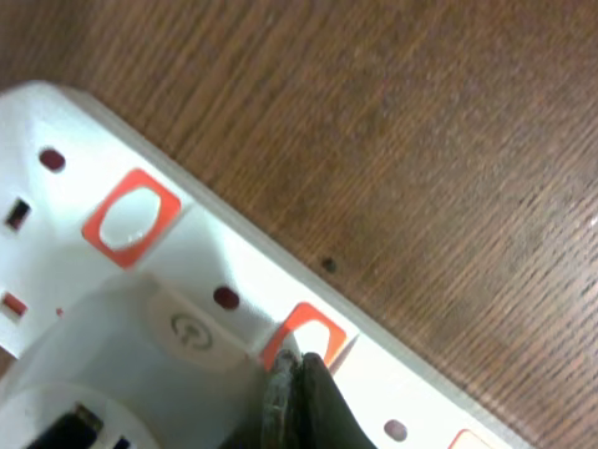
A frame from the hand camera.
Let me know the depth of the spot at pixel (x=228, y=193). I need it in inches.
5.0

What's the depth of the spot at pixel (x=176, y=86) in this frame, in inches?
4.9

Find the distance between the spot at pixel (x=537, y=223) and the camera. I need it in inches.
4.7

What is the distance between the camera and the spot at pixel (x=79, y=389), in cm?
7.2

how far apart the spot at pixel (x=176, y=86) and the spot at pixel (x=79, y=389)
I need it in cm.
8.9

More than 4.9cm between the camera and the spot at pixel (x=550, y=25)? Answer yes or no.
yes

